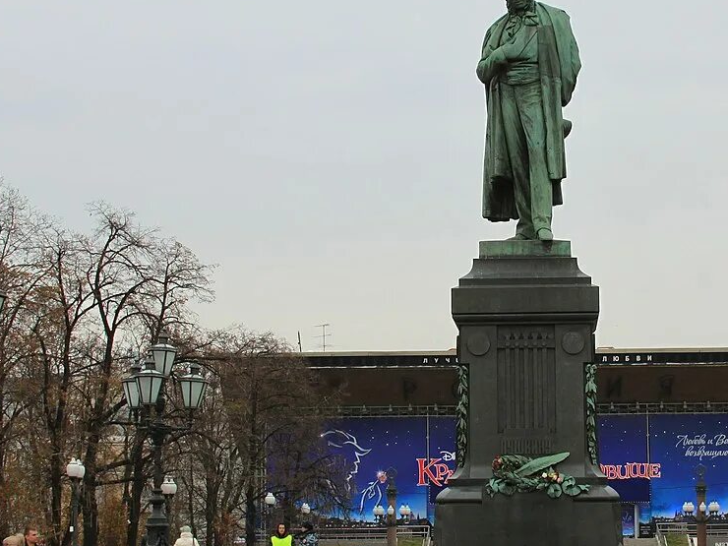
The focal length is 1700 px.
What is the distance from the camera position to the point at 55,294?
43.9 metres

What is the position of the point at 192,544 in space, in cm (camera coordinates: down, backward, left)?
(469, -2981, 295)

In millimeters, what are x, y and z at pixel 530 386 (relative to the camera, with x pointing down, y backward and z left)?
(1390, -20785, -2044)

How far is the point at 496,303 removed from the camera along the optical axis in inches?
822

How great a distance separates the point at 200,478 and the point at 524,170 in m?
41.9

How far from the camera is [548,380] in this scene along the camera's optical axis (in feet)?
68.2

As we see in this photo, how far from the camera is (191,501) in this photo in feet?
187

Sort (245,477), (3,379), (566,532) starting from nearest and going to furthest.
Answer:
(566,532), (3,379), (245,477)

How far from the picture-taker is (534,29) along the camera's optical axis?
73.6 feet

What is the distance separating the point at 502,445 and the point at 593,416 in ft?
3.84

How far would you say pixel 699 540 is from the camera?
2365 inches

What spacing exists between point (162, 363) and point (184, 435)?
1941 centimetres

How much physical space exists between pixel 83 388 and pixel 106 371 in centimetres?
103

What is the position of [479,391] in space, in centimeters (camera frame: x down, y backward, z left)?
(145, -2083, -142)

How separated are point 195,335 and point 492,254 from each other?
95.5 feet

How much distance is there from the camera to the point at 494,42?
22713 mm

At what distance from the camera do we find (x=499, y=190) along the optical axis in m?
22.7

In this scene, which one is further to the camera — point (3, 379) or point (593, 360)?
point (3, 379)

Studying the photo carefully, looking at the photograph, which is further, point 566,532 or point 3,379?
point 3,379

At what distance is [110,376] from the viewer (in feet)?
152

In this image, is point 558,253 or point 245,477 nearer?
point 558,253

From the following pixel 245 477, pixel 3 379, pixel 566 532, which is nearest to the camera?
pixel 566 532

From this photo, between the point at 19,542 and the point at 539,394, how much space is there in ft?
21.9
